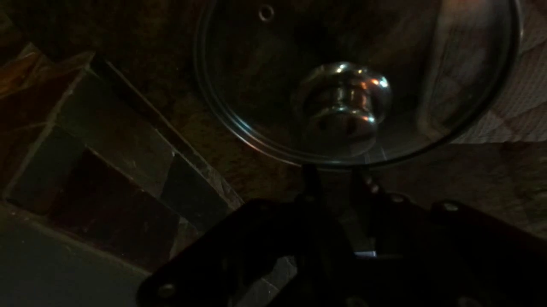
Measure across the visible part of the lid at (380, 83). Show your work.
Actual size: about 20.1 cm
Edge pixels: (196, 83), (503, 83)
Apparent size = 503 - 196 = 307 px
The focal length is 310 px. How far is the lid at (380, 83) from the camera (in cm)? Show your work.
Distance = focal length * actual size / apparent size = 310 * 20.1 / 307 = 20.3 cm
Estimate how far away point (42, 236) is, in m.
0.171
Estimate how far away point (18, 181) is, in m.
0.160
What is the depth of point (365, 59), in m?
0.199
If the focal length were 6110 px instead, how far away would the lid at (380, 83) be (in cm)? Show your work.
Distance = focal length * actual size / apparent size = 6110 * 20.1 / 307 = 400.0 cm
